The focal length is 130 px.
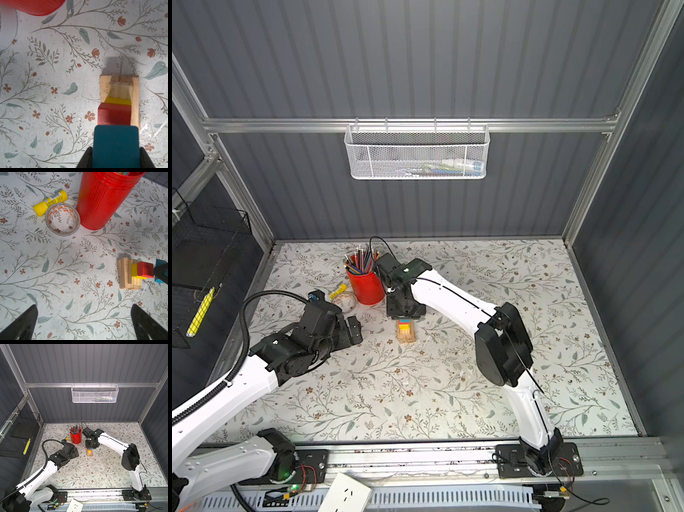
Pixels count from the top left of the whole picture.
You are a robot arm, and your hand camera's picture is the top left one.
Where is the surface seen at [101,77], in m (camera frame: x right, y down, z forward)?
(0.023, -0.008, 0.159)

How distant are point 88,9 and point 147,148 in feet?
0.701

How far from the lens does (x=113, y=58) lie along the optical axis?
176 millimetres

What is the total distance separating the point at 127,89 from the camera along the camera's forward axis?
0.136 meters

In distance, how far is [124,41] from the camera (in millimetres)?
166

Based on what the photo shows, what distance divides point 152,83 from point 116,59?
0.202ft

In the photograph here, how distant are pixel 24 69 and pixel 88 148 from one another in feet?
0.585

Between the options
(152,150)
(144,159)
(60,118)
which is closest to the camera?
(144,159)

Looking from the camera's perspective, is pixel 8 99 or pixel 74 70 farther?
pixel 8 99

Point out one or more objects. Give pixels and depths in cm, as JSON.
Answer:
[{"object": "yellow block", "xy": [118, 101], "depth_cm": 13.4}, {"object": "teal block", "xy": [116, 153], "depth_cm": 7.9}, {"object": "red block", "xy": [114, 114], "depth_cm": 11.2}]

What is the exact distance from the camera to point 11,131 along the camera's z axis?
0.892ft

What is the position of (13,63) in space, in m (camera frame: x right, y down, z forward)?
(-0.106, -0.030, 0.236)

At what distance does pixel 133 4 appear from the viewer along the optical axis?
0.499ft

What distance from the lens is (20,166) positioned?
28.5 centimetres

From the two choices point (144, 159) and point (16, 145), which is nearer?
point (144, 159)

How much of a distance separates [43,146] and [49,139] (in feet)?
0.064

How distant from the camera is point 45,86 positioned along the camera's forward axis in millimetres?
225

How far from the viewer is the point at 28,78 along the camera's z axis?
0.232 meters
